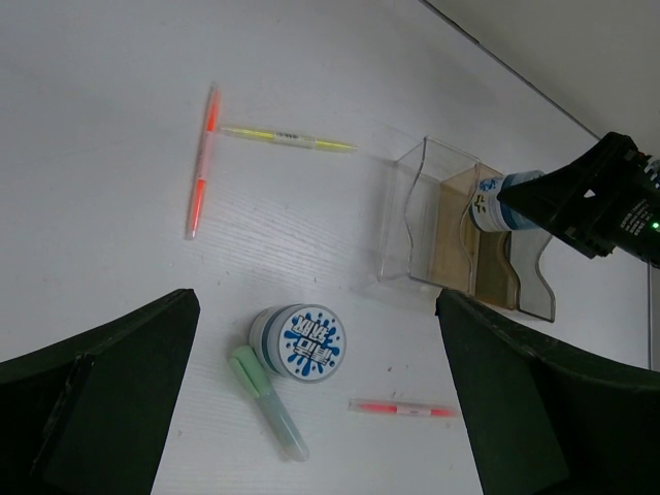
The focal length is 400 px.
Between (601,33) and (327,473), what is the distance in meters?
0.68

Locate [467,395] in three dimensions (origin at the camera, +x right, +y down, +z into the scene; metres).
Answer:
(0.040, 0.043, 0.120)

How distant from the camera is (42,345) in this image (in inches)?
11.58

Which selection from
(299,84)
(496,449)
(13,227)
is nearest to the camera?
(496,449)

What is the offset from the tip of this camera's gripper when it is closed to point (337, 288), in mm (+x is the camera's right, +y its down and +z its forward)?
(11, 20, 275)

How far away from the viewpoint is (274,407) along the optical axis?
369mm

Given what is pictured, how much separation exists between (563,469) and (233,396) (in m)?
0.33

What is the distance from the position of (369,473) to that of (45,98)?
44.9 cm

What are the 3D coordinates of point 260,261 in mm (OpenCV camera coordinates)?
(-69, 8, 386)

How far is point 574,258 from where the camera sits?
64.8 centimetres

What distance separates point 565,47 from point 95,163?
65.6 cm

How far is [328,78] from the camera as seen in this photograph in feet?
1.50

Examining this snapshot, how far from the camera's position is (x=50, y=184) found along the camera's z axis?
1.019ft

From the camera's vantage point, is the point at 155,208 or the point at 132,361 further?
the point at 155,208

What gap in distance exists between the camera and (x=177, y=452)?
0.33 metres

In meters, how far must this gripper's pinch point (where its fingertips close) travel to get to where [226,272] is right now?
0.24

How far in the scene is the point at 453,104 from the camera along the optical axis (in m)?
0.55

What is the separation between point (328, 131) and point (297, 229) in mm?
120

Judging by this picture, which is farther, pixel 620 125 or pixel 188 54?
pixel 620 125

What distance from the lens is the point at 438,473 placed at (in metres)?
0.45

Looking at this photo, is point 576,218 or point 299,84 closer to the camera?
point 576,218

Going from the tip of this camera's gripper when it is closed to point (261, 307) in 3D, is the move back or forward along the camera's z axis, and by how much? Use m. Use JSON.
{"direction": "forward", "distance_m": 0.231}

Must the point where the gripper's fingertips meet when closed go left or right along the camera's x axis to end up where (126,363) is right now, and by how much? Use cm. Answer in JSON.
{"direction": "left", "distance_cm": 4.5}

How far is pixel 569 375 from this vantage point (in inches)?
2.74

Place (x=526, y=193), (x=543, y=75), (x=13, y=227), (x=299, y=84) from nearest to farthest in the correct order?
(x=13, y=227) < (x=526, y=193) < (x=299, y=84) < (x=543, y=75)

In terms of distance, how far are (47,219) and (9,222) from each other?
2.3cm

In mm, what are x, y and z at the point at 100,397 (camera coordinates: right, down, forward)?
(-51, 32, 89)
